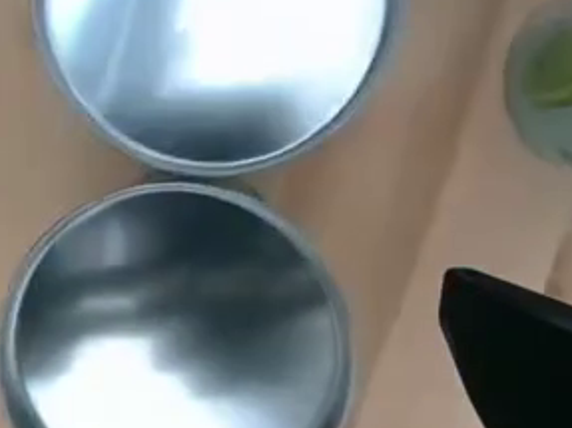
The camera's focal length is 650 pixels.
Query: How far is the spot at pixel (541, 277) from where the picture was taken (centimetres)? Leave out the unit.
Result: 22.8
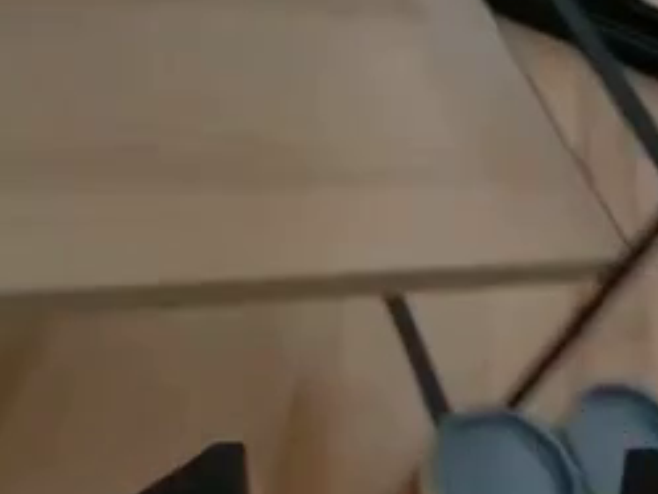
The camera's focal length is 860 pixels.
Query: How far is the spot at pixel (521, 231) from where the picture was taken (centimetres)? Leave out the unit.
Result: 27.1
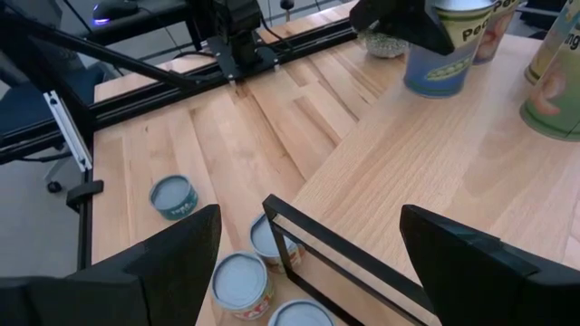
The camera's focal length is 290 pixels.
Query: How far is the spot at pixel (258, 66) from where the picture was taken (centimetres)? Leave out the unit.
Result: 64.8
